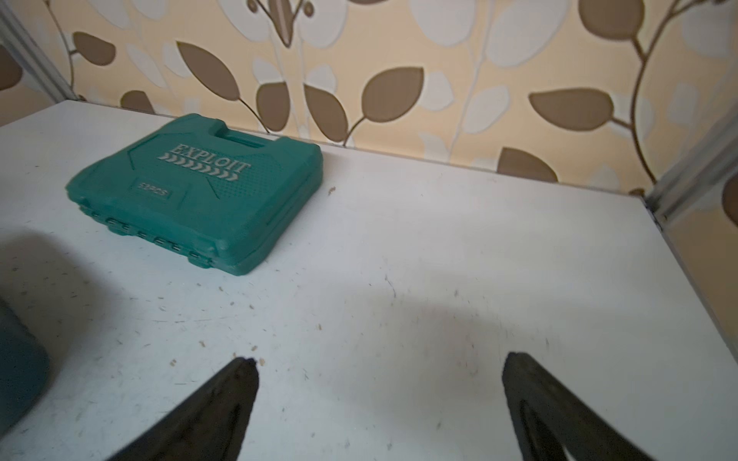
Before the grasp: does the green EXPLOIT case located at (x=206, y=189) fit within a 6 inches grip aperture? (yes/no) no
Give the depth of the green EXPLOIT case located at (x=206, y=189) relative to the camera. Tell me briefly. Around 11.7 inches.
